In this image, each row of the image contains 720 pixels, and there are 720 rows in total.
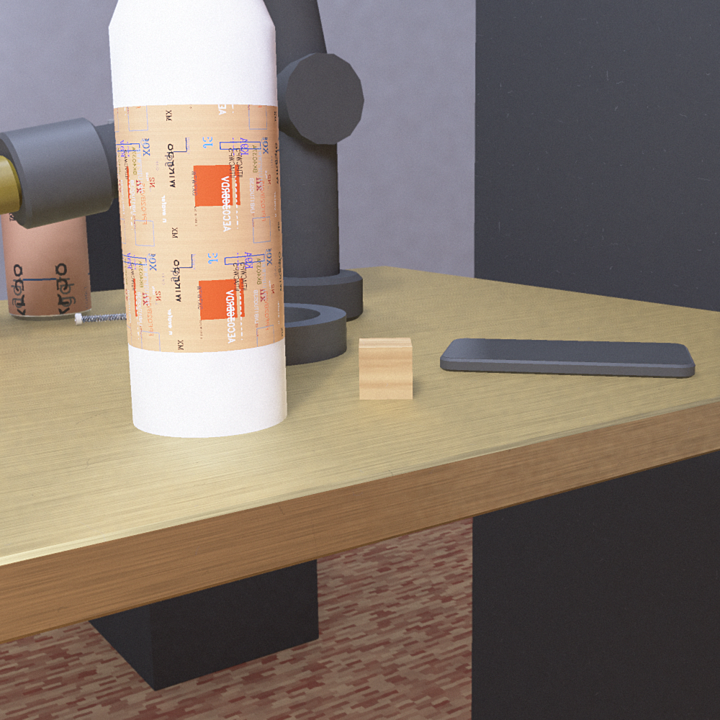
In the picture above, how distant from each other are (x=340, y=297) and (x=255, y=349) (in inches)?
12.15

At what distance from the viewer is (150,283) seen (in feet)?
1.529

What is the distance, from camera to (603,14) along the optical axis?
1.058m

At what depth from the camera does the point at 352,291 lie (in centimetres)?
78.9

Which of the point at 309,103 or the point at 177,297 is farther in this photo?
the point at 309,103

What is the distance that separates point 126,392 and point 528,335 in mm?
295

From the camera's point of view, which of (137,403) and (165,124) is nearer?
(165,124)

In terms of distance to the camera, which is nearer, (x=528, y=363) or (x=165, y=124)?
(x=165, y=124)

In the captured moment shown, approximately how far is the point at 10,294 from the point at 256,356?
0.423 m

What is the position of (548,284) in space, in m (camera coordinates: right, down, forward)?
(0.216, -0.087, 1.173)

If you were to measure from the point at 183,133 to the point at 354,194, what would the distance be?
3.584 m

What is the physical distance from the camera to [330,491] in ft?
1.325

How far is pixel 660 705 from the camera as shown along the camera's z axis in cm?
111.1

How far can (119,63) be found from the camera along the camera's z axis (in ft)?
1.494

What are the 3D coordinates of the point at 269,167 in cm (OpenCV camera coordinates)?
(-4.2, -8.9, 47.3)

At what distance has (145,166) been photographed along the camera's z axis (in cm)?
45.5

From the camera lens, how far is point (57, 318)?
825 mm
